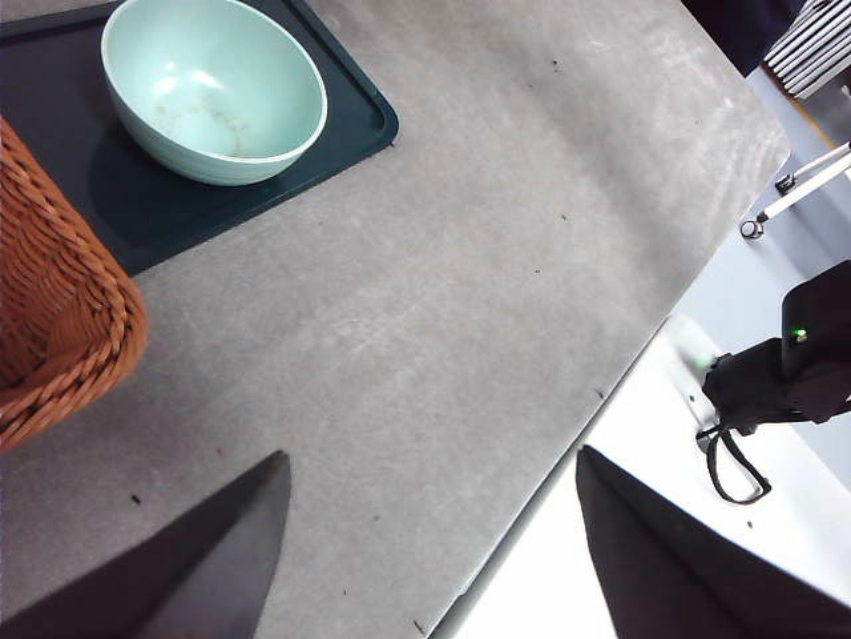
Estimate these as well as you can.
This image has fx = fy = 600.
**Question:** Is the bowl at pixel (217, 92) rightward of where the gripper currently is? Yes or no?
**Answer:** no

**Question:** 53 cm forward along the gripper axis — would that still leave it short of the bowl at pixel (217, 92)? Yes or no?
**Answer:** no

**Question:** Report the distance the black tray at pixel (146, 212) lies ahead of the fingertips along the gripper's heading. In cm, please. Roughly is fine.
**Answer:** Estimated 24 cm.

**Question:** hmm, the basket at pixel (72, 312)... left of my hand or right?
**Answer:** Left, judging by the image.

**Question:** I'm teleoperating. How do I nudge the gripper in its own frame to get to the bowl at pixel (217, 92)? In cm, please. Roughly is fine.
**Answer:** The gripper should go 14 cm left, 7 cm up and 32 cm forward.

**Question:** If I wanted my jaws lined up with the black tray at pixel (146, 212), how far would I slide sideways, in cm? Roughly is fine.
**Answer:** Best guess: 16 cm left.

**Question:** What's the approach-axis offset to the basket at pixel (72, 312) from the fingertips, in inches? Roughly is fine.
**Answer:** 6 in or so.

